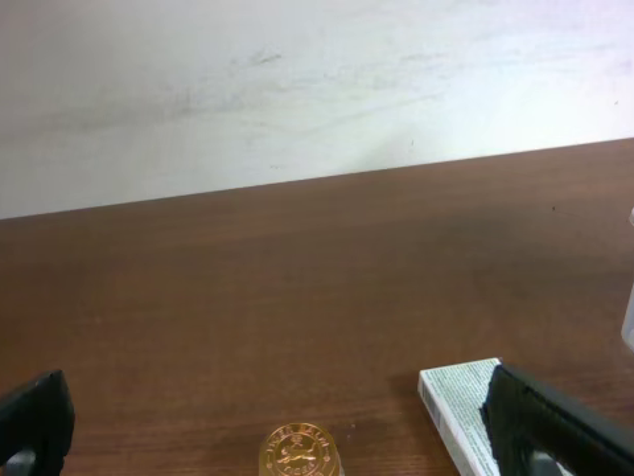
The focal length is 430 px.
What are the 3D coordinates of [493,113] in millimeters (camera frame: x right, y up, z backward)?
(234, 167, -591)

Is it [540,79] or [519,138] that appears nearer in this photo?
[540,79]

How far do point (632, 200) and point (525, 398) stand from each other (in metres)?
0.494

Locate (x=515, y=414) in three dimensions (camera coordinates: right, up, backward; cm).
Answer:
(3.9, -3.5, -8.7)

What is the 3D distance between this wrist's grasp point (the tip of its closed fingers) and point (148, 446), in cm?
23.1

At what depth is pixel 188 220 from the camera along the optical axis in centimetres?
55.7

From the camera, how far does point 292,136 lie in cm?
59.6

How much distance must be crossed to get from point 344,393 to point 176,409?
0.120 metres

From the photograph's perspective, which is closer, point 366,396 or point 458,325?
point 366,396

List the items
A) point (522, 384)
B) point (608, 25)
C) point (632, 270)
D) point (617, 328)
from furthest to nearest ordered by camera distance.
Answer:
1. point (608, 25)
2. point (632, 270)
3. point (617, 328)
4. point (522, 384)

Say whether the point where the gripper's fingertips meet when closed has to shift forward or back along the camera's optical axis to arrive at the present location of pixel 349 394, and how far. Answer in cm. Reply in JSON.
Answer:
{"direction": "forward", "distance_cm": 20.2}

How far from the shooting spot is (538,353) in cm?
31.2

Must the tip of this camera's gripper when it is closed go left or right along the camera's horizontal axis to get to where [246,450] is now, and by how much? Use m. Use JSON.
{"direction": "left", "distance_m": 0.036}

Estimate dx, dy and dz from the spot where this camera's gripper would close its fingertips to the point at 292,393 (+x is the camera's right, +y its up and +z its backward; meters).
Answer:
(-0.009, -0.076, -0.207)

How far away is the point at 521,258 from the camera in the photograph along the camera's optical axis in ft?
1.346

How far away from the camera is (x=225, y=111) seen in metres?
0.575

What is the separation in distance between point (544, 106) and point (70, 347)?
2.061 feet

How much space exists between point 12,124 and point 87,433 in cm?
49.1

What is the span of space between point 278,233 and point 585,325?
304mm

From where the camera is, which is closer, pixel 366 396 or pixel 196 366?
pixel 366 396

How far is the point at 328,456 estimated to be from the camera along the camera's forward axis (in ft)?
0.671

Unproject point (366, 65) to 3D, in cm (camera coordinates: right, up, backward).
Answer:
(6.2, 22.0, -55.4)

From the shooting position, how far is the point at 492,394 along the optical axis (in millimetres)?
97

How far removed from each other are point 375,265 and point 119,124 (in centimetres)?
40.9

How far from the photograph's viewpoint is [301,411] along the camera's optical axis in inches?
11.33

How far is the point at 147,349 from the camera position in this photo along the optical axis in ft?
1.157

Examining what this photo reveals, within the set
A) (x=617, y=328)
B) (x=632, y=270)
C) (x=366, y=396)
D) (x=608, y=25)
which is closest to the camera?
(x=366, y=396)
